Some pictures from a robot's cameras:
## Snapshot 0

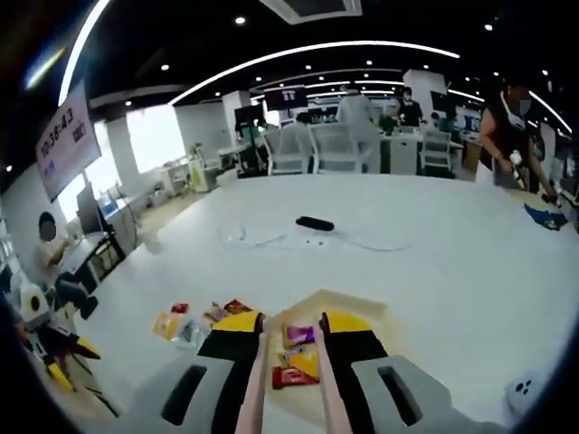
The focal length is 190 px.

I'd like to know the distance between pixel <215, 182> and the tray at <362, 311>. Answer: Roughly 408.8 cm.
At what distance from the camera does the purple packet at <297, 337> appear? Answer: I'd estimate 24.8 cm.
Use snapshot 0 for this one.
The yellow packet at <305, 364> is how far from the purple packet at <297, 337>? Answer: My estimate is 4.7 cm.
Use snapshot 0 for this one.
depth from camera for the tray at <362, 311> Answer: Estimated at 27.2 cm.
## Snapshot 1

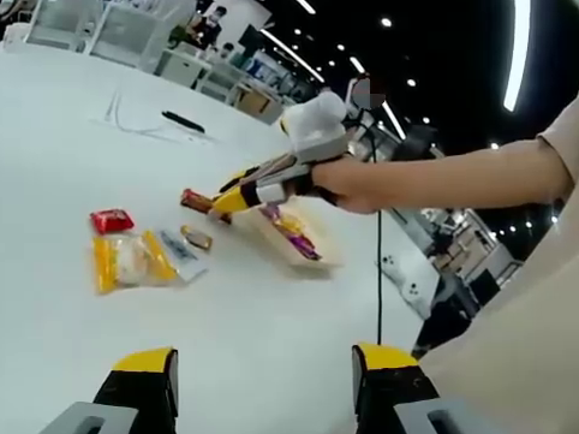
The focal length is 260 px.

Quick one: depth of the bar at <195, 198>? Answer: About 33.2 cm.
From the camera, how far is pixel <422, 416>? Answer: It's roughly 4.9 cm from the lens.
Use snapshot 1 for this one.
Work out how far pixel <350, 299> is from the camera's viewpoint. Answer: Roughly 43.5 cm from the viewpoint.
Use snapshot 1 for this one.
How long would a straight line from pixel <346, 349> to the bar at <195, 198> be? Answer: About 29.9 cm apart.
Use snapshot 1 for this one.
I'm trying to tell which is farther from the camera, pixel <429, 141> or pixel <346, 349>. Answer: Pixel <429, 141> sits farther back.
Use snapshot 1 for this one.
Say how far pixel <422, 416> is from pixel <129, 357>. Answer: Just about 10.9 cm.
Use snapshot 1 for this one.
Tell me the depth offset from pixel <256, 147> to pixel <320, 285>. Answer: Estimated -40.0 cm.
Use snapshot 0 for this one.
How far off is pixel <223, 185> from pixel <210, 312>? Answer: About 84.0 cm, straight-line.
